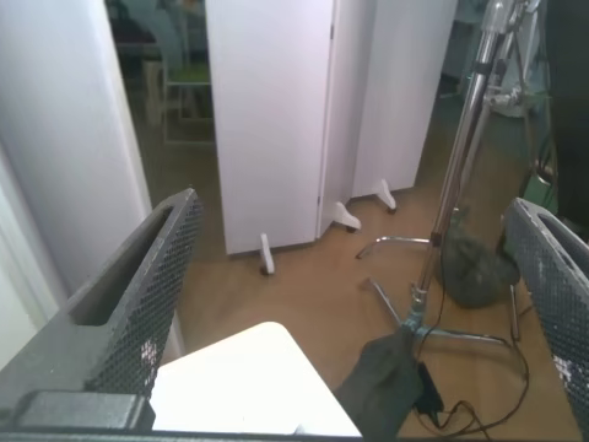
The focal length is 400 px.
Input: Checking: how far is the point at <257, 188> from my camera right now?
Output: 1.56 m
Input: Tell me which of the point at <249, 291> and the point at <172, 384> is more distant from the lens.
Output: the point at <249, 291>
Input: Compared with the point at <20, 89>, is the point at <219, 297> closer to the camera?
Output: no
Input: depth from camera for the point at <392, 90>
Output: 1.80 m
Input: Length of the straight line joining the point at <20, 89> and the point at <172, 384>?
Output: 0.73 m
